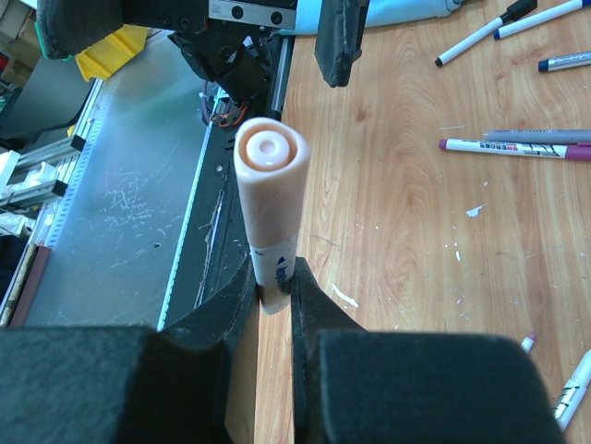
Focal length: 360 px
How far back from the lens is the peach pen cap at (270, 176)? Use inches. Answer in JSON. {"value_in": 2.2}
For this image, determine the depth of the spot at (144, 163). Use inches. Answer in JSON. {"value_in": 24.3}
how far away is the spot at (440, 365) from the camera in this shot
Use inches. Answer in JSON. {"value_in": 1.3}
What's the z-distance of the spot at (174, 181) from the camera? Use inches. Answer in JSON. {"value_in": 21.6}
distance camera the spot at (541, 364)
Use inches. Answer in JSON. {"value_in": 9.7}
